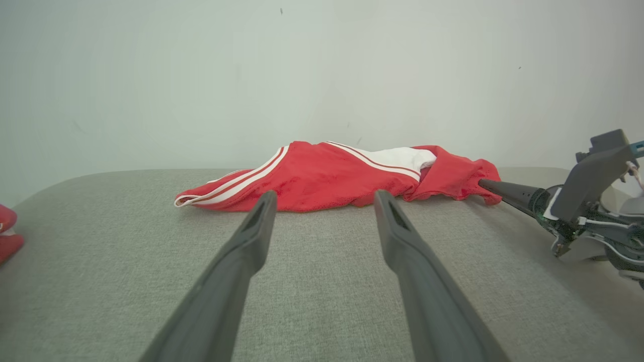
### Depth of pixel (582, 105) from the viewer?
~65.0 cm

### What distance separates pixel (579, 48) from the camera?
~57.4 cm

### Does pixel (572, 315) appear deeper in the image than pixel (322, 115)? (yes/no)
no

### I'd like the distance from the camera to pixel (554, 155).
~71.3 cm

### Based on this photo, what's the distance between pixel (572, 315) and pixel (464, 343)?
~23.5 cm

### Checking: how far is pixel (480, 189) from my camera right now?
~32.1 cm

